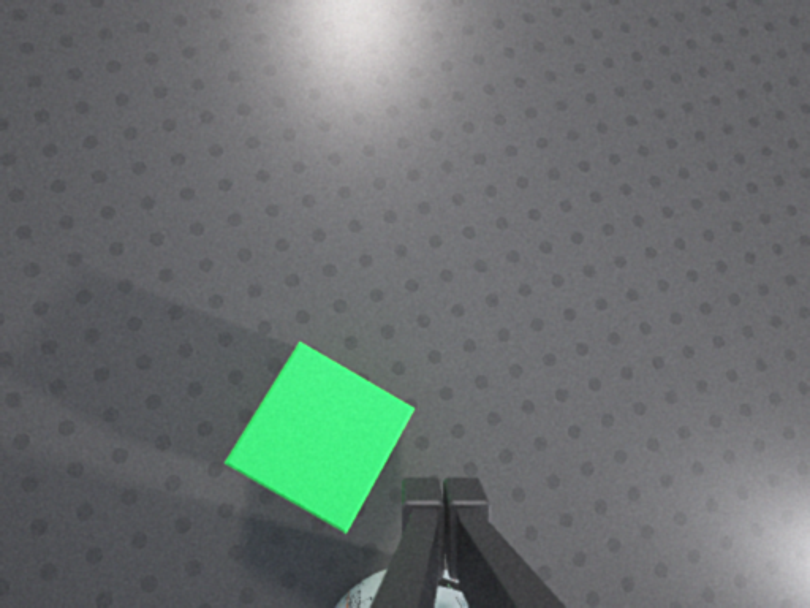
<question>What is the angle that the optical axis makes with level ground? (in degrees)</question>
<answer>78°</answer>
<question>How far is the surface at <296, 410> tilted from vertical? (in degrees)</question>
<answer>90°</answer>
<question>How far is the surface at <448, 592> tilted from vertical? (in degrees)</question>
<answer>2°</answer>
